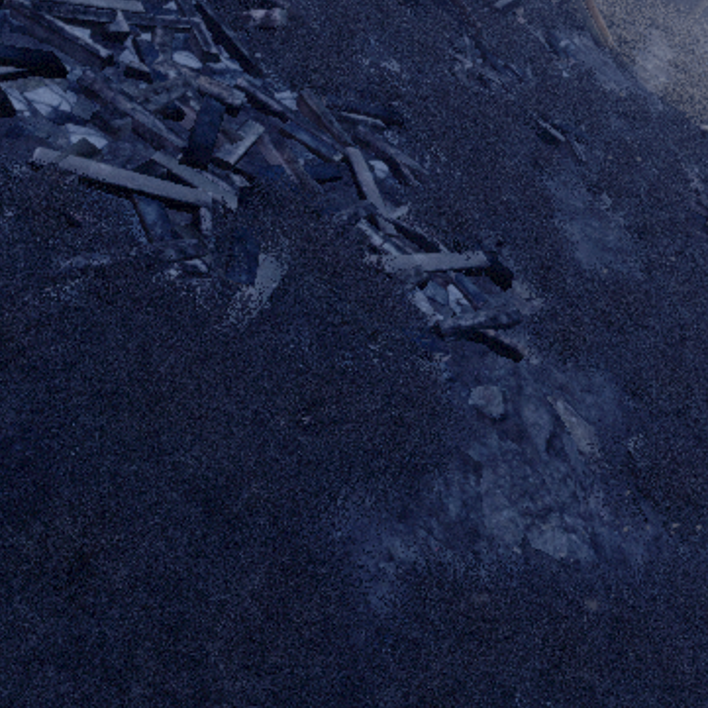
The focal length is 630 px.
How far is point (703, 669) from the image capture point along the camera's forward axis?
4.51 meters

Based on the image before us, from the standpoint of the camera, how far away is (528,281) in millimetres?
7040

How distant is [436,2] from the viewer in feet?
35.0

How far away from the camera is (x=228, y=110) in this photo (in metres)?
6.40

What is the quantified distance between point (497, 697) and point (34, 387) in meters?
3.21

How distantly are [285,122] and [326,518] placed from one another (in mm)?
4539

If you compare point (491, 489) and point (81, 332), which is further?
point (491, 489)

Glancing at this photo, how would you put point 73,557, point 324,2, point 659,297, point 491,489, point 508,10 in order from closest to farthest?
point 73,557 < point 491,489 < point 659,297 < point 324,2 < point 508,10

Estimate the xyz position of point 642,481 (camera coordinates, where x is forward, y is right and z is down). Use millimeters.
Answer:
(5943, 2710, 1173)

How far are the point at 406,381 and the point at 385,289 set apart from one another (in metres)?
0.82

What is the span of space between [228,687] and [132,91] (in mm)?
5167

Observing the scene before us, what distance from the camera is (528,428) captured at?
18.4 feet

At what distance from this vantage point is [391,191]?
692 cm

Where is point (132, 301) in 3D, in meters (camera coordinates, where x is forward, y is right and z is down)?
(4.20, -1.47, -0.37)

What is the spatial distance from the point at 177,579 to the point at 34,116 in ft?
13.1

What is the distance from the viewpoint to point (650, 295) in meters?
7.48

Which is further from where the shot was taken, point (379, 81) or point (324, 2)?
point (324, 2)

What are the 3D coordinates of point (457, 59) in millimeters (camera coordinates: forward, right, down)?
(9938, 1716, -4861)

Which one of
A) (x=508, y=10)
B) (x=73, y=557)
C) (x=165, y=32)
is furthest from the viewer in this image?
(x=508, y=10)

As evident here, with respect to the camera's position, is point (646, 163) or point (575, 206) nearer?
point (575, 206)

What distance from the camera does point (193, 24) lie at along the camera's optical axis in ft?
22.5

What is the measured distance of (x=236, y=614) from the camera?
3.43 metres

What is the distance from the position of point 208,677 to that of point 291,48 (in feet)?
22.4
